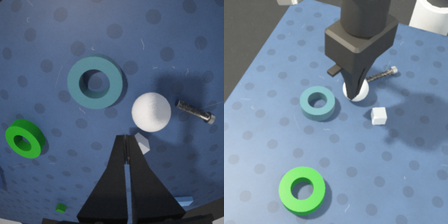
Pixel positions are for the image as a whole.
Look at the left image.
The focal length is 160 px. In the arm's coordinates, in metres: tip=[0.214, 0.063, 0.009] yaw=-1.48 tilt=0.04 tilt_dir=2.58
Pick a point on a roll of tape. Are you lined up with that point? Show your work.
Roll of tape: pixel (90, 95)
Spot straight below the gripper: (124, 114)
Gap right in the picture ~ -0.038 m
Gap up in the picture ~ 0.031 m
Picture right, in the arm's axes = (cos(yaw), sin(yaw)) = (cos(-1.48), sin(-1.48)) = (0.091, -0.996)
Picture up, in the arm's axes = (-sin(yaw), cos(yaw)) = (0.996, 0.091)
Move = gap right * picture right + gap up * picture up = -0.038 * (0.091, -0.996) + 0.031 * (0.996, 0.091) = (0.027, 0.041) m
New position = tip + move = (0.214, 0.063) + (0.027, 0.041) = (0.241, 0.104) m
Distance to move = sqrt(0.027**2 + 0.041**2) = 0.049 m
Lined up (within 0.02 m)? 0.049 >= 0.02, so no
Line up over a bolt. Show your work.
Bolt: pixel (195, 111)
Spot straight below the gripper: (124, 114)
Gap right in the picture ~ 0.089 m
Gap up in the picture ~ 0.013 m
Picture right, in the arm's axes = (cos(yaw), sin(yaw)) = (cos(-1.48), sin(-1.48)) = (0.091, -0.996)
Picture up, in the arm's axes = (-sin(yaw), cos(yaw)) = (0.996, 0.091)
Move = gap right * picture right + gap up * picture up = 0.089 * (0.091, -0.996) + 0.013 * (0.996, 0.091) = (0.021, -0.087) m
New position = tip + move = (0.214, 0.063) + (0.021, -0.087) = (0.235, -0.024) m
Distance to move = sqrt(0.021**2 + (-0.087)**2) = 0.089 m
Lined up before the move (within 0.02 m)? 0.089 >= 0.02, so no
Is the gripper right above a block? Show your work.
Block: pixel (142, 143)
Spot straight below the gripper: (124, 114)
Gap right in the picture ~ 0.025 m
Gap up in the picture ~ -0.032 m
Picture right, in the arm's axes = (cos(yaw), sin(yaw)) = (cos(-1.48), sin(-1.48)) = (0.091, -0.996)
Picture up, in the arm's axes = (-sin(yaw), cos(yaw)) = (0.996, 0.091)
Move = gap right * picture right + gap up * picture up = 0.025 * (0.091, -0.996) + (-0.032) * (0.996, 0.091) = (-0.030, -0.028) m
New position = tip + move = (0.214, 0.063) + (-0.030, -0.028) = (0.184, 0.035) m
Distance to move = sqrt((-0.030)**2 + (-0.028)**2) = 0.041 m
Lined up (within 0.02 m)? 0.041 >= 0.02, so no
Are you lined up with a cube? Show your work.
Cube: pixel (61, 208)
Spot straight below the gripper: (124, 114)
Gap right in the picture ~ -0.141 m
Gap up in the picture ~ -0.266 m
Picture right, in the arm's axes = (cos(yaw), sin(yaw)) = (cos(-1.48), sin(-1.48)) = (0.091, -0.996)
Picture up, in the arm's axes = (-sin(yaw), cos(yaw)) = (0.996, 0.091)
Move = gap right * picture right + gap up * picture up = -0.141 * (0.091, -0.996) + (-0.266) * (0.996, 0.091) = (-0.278, 0.116) m
New position = tip + move = (0.214, 0.063) + (-0.278, 0.116) = (-0.064, 0.179) m
Distance to move = sqrt((-0.278)**2 + 0.116**2) = 0.301 m
Lined up (within 0.02 m)? 0.301 >= 0.02, so no
